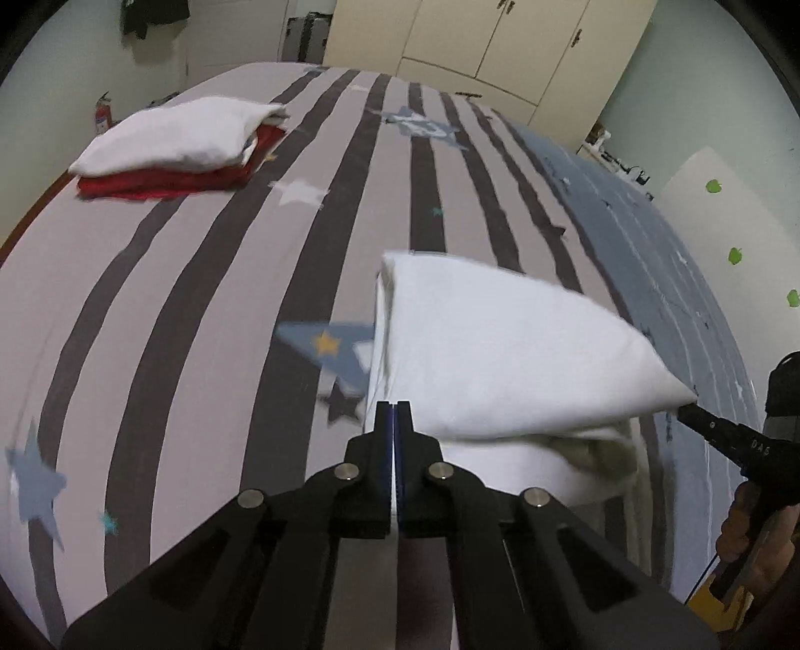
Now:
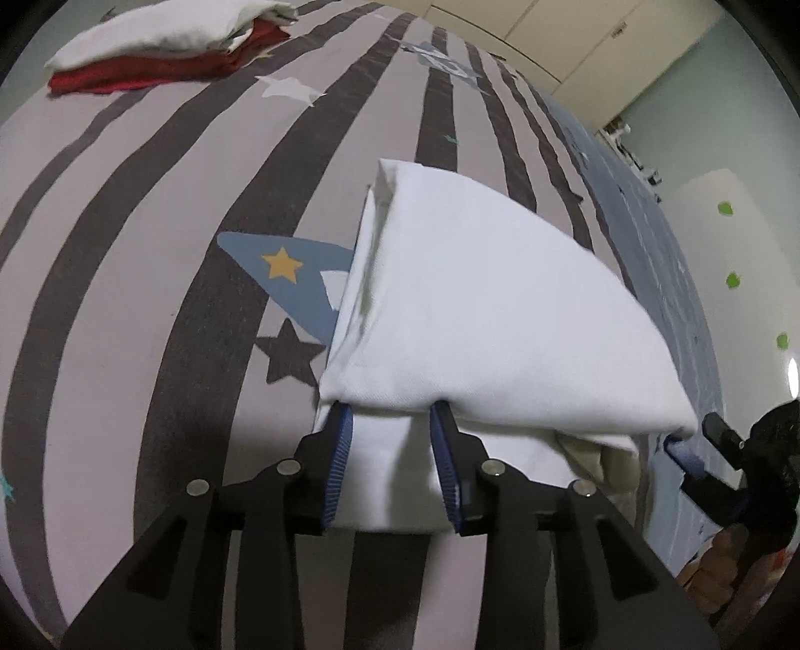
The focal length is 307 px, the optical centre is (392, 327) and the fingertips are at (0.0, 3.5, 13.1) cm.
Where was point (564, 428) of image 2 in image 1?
[547, 431]
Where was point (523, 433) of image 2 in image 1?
[516, 442]
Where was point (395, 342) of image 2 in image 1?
[410, 392]
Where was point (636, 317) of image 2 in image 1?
[604, 336]
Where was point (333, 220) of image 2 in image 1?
[356, 304]
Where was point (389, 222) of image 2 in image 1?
[394, 306]
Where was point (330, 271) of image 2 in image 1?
[360, 342]
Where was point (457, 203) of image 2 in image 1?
[444, 281]
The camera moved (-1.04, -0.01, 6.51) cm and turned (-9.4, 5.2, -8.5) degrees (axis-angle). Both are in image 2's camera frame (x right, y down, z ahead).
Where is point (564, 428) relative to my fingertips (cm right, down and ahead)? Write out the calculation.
Same point in image 1: (547, 431)
Lens distortion: too large to triangulate
Depth by eye ≈ 13.7 cm
Right of the camera ≈ 9.0 cm
Down from the camera ≈ 5.3 cm
From the fingertips = (right, down, depth) - fingertips = (9.0, 5.3, 13.7) - (0.0, 3.5, 13.1) = (9.0, 1.8, 0.6) cm
Between the fingers? no
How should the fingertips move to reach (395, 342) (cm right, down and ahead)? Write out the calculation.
Same point in image 1: (410, 392)
Lens distortion: small
Without the rotation = (410, 392) rotated by (9.4, -5.2, 8.5) degrees = (376, 341)
Disparity in x = 376 - 395 = -19 px
Pixels from centre = 376 - 392 = -16 px
Depth = (focal length · move right - pixels from centre · move ahead) / disparity = (307 · (-1.04) - (-16) · 6.51) / (-19) = (-319.28 - (-104.16)) / (-19) = -215.12 / (-19) = 11.3 cm
Right of the camera = (x - centre x) · depth / focal length = (395 - 392) · 11.3 / 307 = 0.1 cm
Down from the camera = (y - centre y) · depth / focal length = (342 - 327) · 11.3 / 307 = 0.6 cm
From the fingertips = (right, down, depth) - fingertips = (0.1, 0.6, 11.3) - (0.0, 3.5, 13.1) = (0.1, -2.9, -1.8) cm
Between the fingers? no
